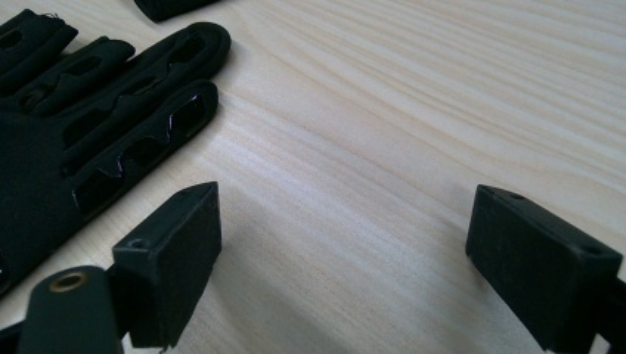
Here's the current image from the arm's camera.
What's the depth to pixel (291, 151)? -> 0.121 m
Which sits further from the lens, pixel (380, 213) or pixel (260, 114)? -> pixel (260, 114)
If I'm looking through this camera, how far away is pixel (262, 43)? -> 0.151 m
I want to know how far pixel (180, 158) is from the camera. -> 0.120 m
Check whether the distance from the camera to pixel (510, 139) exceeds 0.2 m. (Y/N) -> N
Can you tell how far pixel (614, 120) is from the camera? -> 0.128 m
